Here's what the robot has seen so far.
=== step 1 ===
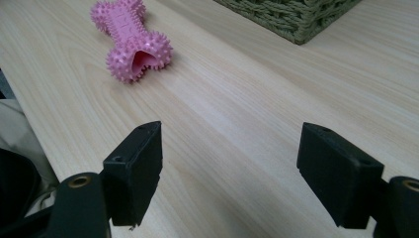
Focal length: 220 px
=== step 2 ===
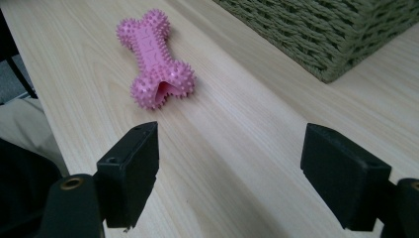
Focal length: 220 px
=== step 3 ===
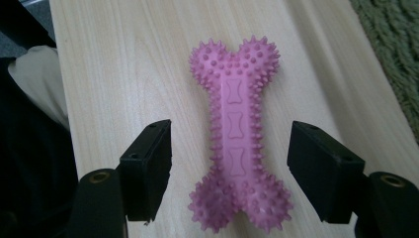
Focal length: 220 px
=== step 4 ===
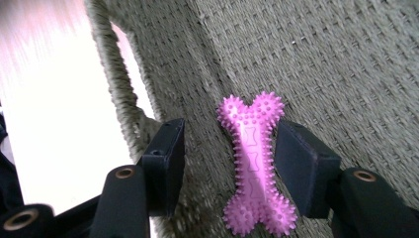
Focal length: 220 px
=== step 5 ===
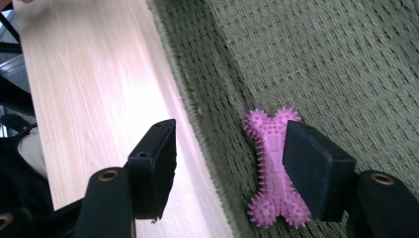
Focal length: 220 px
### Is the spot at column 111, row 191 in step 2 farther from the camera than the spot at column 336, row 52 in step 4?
no

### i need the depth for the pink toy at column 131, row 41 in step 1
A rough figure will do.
about 0.18 m

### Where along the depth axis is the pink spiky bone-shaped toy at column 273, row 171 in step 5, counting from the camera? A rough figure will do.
about 0.20 m

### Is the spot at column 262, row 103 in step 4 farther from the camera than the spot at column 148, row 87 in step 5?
no

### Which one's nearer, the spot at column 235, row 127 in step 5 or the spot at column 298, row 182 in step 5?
the spot at column 298, row 182 in step 5

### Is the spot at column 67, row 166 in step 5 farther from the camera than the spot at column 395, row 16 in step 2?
yes

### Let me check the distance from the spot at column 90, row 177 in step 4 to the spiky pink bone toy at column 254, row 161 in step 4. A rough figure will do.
about 0.19 m

